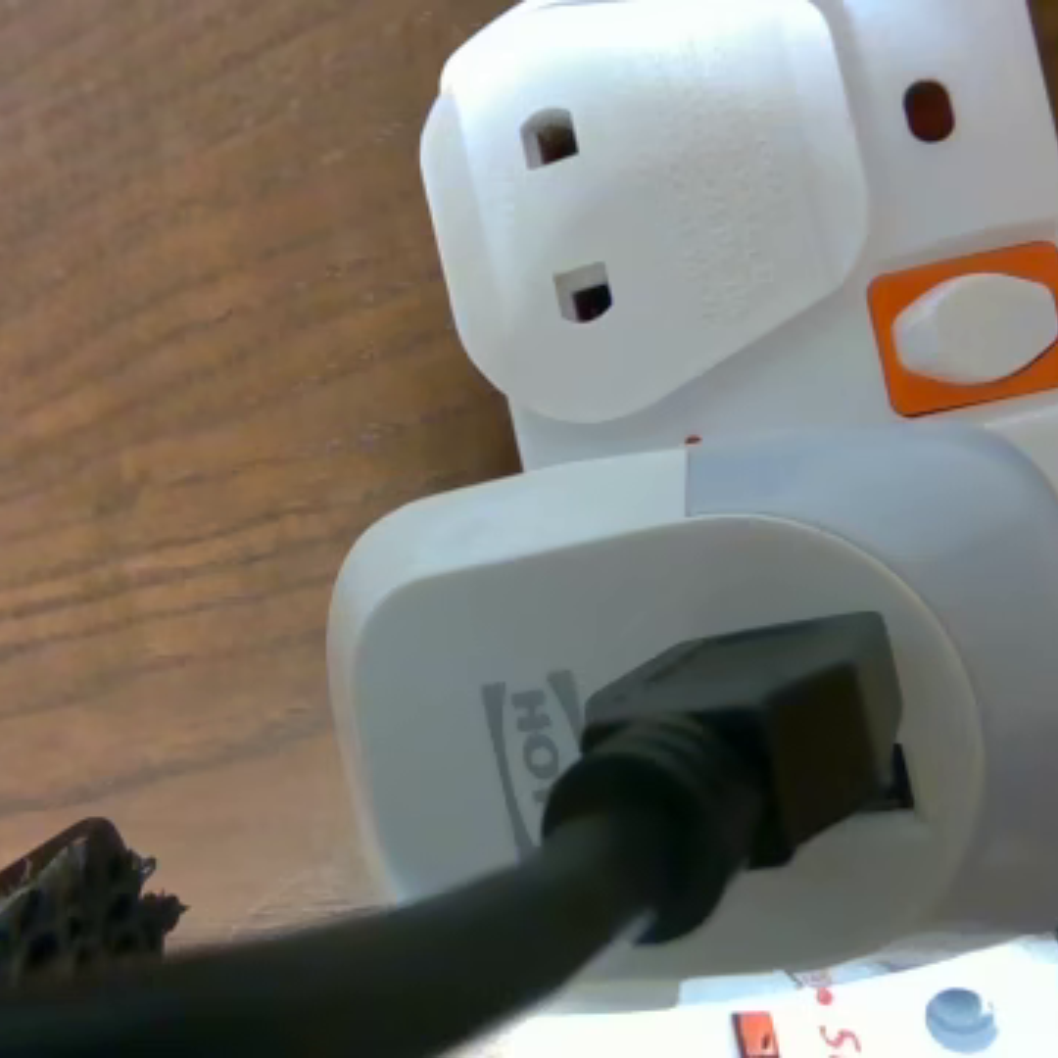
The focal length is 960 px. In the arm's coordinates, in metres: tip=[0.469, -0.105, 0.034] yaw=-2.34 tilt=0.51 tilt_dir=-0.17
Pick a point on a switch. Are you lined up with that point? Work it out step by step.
Switch: pixel (974, 324)
Spot straight below the gripper: (647, 759)
Gap right in the picture ≈ 0.041 m
Gap up in the picture ≈ 0.056 m
Picture right, in the arm's axes = (cos(yaw), sin(yaw)) = (cos(-2.34), sin(-2.34)) = (-0.696, -0.718)
Picture up, in the arm's axes = (-sin(yaw), cos(yaw)) = (0.718, -0.696)
Move = gap right * picture right + gap up * picture up = 0.041 * (-0.696, -0.718) + 0.056 * (0.718, -0.696) = (0.012, -0.068) m
Goal = tip + move = (0.469, -0.105) + (0.012, -0.068) = (0.481, -0.173) m
Length of the move = sqrt(0.012^2 + (-0.068)^2) = 0.069 m
Lined up (within 0.02 m)? 0.069 >= 0.02, so no
